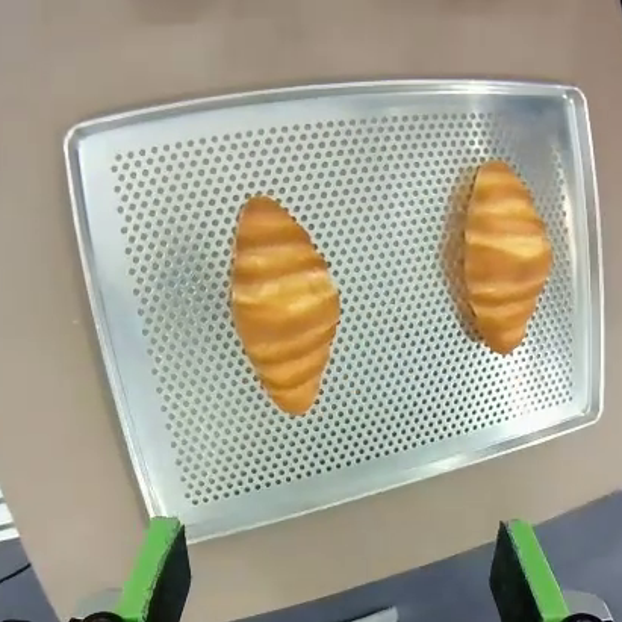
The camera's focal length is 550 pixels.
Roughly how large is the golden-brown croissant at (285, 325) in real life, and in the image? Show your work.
True size ~ 13.4 cm
Edges: (285, 209), (285, 410)
Apparent size = 410 - 209 = 201 px
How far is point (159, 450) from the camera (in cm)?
38.0
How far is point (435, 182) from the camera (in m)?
0.391
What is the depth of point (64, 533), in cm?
37.4
